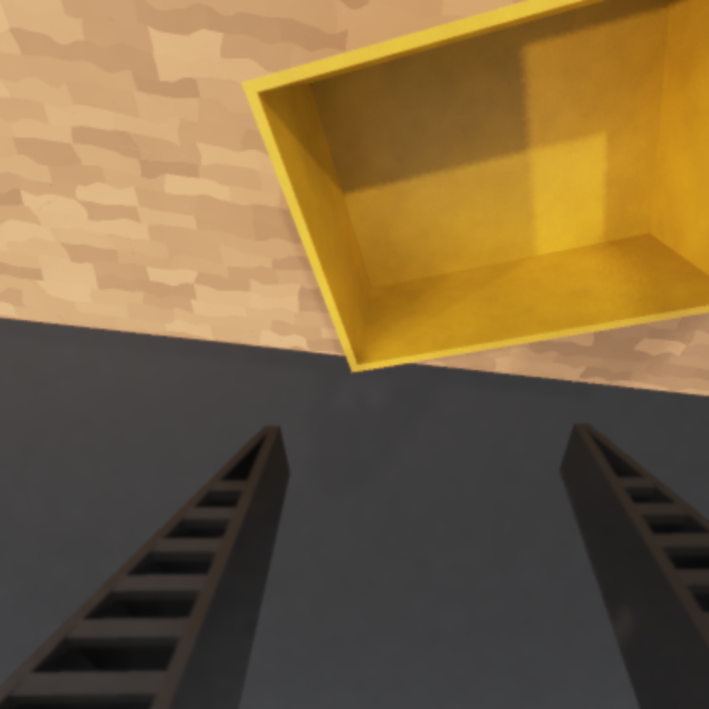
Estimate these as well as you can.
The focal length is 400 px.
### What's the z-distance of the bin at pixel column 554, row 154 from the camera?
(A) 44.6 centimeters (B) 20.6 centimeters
B

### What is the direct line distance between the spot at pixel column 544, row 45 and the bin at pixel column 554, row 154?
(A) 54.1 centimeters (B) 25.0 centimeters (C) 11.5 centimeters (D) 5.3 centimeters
D

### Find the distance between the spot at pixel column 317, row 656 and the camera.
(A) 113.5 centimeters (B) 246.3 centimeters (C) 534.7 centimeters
B

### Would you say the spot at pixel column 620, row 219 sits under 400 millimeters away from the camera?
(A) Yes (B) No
A

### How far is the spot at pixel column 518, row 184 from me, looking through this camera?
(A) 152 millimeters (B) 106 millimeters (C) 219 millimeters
C

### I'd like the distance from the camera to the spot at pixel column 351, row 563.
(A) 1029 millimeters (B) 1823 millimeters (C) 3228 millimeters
B

